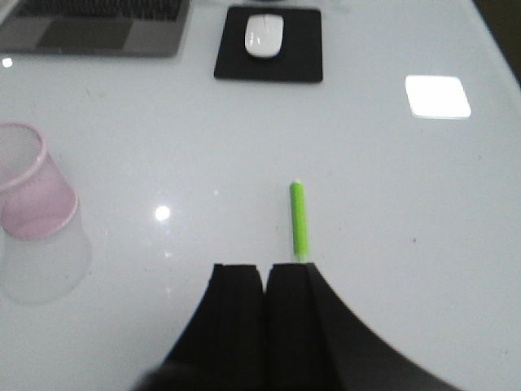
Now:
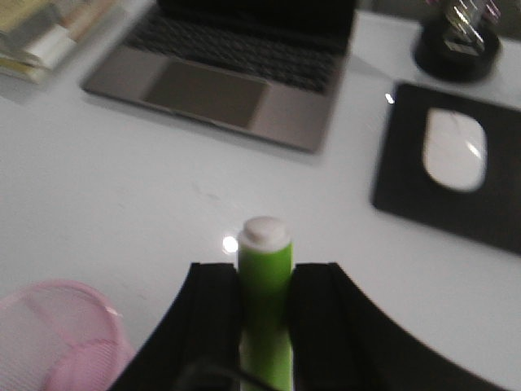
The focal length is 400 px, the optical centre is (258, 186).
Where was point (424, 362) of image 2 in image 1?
on the gripper
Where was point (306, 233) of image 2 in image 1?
[173, 103]
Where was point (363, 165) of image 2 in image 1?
[208, 58]
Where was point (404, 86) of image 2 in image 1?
[234, 8]
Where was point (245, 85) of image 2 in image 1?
[115, 23]
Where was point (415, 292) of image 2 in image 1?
[245, 117]
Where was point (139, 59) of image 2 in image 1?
[28, 21]
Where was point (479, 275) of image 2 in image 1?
[283, 101]
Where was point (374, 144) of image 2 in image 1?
[214, 44]
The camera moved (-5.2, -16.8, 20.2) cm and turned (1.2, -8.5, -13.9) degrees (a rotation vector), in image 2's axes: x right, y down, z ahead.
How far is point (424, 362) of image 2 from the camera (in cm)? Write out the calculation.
In image 1: it moves with the camera, so can't triangulate
Estimated depth ≈ 7.4 cm
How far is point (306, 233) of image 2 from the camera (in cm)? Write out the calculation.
In image 1: (173, 103)
Lens distortion: small
With the camera's turn undone = (173, 103) rotated by (-1.2, 8.5, 13.9) degrees = (254, 102)
Shift in y = 102 - 233 = -131 px
Pixels from centre = 102 - 186 = -84 px
Depth = (focal length * move down - pixels from centre * move ahead) / shift = (400 * (-16.8) - (-84) * 20.2) / (-131) = (-6720 - (-1696.8)) / (-131) = -5023.2 / (-131) = 38.3 cm
